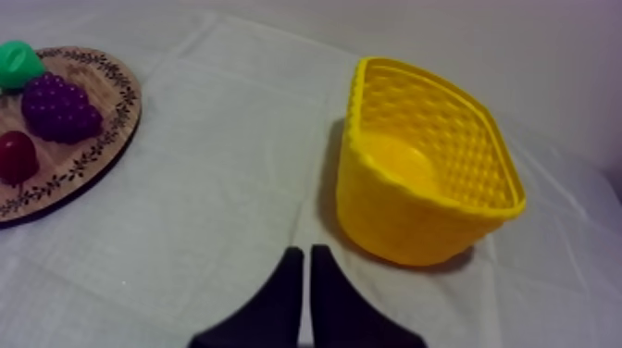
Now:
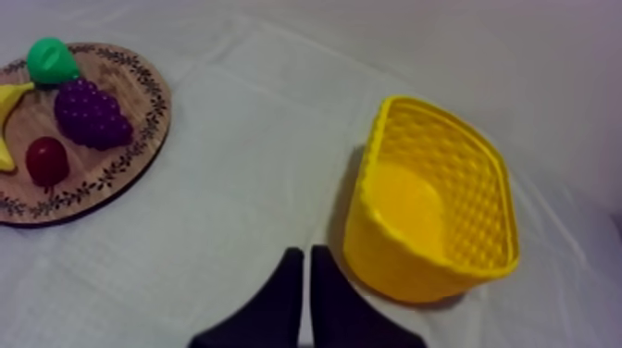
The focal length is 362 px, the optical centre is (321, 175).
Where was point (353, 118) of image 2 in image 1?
[329, 94]
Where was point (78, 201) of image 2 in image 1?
[48, 194]
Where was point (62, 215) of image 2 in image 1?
[32, 209]
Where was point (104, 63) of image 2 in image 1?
[71, 64]
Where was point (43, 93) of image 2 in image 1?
[10, 98]
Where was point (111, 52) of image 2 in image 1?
[78, 53]
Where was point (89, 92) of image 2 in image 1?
[56, 85]
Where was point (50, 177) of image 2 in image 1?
[18, 173]
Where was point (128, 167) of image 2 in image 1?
[99, 155]
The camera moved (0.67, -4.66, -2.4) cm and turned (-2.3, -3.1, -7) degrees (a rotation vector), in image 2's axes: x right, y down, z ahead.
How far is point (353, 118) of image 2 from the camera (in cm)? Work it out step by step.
In image 1: (329, 94)
Lens distortion: small
Corrected for the turn = (329, 94) rotated by (2.3, 3.1, 7) degrees = (360, 81)
Disparity in y = 81 - 118 = -37 px
Pixels from centre = 81 - 175 = -94 px
Depth = (focal length · move down - pixels from centre · move ahead) / disparity = (362 · (-4.66) - (-94) · (-2.4)) / (-37) = (-1686.92 - 225.6) / (-37) = -1912.52 / (-37) = 51.7 cm
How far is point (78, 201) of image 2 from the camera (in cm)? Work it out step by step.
In image 1: (48, 194)
Lens distortion: too large to triangulate
Depth by eye ≈ 28.8 cm
